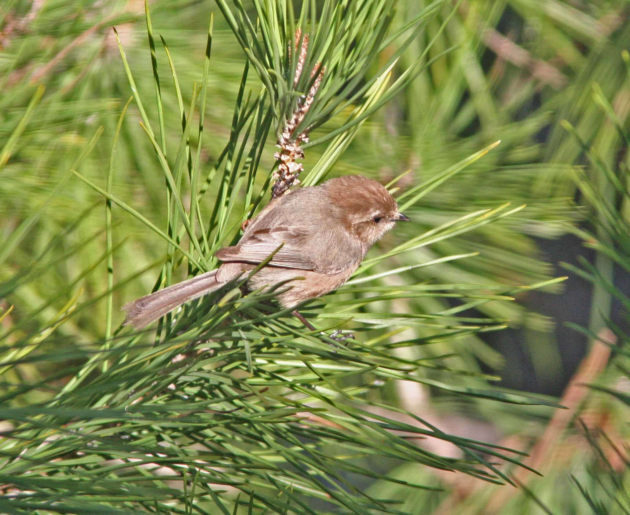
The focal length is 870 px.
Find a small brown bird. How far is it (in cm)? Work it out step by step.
Position in the image: (304, 250)
Edges: (125, 321), (395, 200)
Size in the image = sqrt((395 - 125)^2 + (321 - 200)^2) = 296 px
Real size: about 10.0 cm
Distance = focal length * real size / size in the image = 870 * 10.0 / 296 = 29.4 cm
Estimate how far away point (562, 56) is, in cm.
27.2
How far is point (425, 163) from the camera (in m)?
0.269
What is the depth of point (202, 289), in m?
0.229
